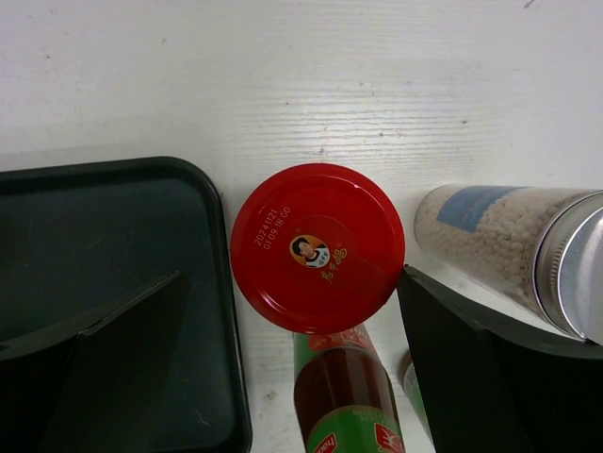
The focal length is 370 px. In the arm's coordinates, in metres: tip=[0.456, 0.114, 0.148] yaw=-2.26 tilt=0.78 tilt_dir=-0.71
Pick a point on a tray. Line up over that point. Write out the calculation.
Tray: at (90, 230)
Spot straight below the gripper: (290, 277)
Gap right in the image ≈ -0.146 m
Gap up in the image ≈ 0.009 m
Image right, in the arm's axes = (cos(yaw), sin(yaw)) = (cos(-2.26), sin(-2.26)) = (-0.636, -0.772)
Image up, in the arm's axes = (-sin(yaw), cos(yaw)) = (0.772, -0.636)
Move = gap right · image right + gap up · image up = -0.146 · (-0.636, -0.772) + 0.009 · (0.772, -0.636) = (0.100, 0.107) m
New position = tip + move = (0.456, 0.114) + (0.100, 0.107) = (0.556, 0.221) m
Distance to move = √(0.100² + 0.107²) = 0.146 m
Lined up already (within 0.02 m)? 0.146 ≥ 0.02, so no
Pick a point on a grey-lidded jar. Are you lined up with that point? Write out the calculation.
Grey-lidded jar: at (529, 243)
Spot straight below the gripper: (290, 277)
Gap right in the image ≈ 0.094 m
Gap up in the image ≈ 0.014 m
Image right, in the arm's axes = (cos(yaw), sin(yaw)) = (cos(-2.26), sin(-2.26)) = (-0.636, -0.772)
Image up, in the arm's axes = (-sin(yaw), cos(yaw)) = (0.772, -0.636)
Move = gap right · image right + gap up · image up = 0.094 · (-0.636, -0.772) + 0.014 · (0.772, -0.636) = (-0.049, -0.081) m
New position = tip + move = (0.456, 0.114) + (-0.049, -0.081) = (0.407, 0.033) m
Distance to move = √((-0.049)² + (-0.081)²) = 0.095 m
Lined up (within 0.02 m)? 0.095 ≥ 0.02, so no
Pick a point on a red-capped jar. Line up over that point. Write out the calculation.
Red-capped jar: at (317, 243)
Spot straight below the gripper: (290, 277)
Gap right in the image ≈ 0.009 m
Gap up in the image ≈ 0.015 m
Image right, in the arm's axes = (cos(yaw), sin(yaw)) = (cos(-2.26), sin(-2.26)) = (-0.636, -0.772)
Image up, in the arm's axes = (-sin(yaw), cos(yaw)) = (0.772, -0.636)
Move = gap right · image right + gap up · image up = 0.009 · (-0.636, -0.772) + 0.015 · (0.772, -0.636) = (0.006, -0.016) m
New position = tip + move = (0.456, 0.114) + (0.006, -0.016) = (0.462, 0.098) m
Distance to move = √(0.006² + (-0.016)²) = 0.017 m
Lined up already (within 0.02 m)? 0.017 < 0.02, so yes
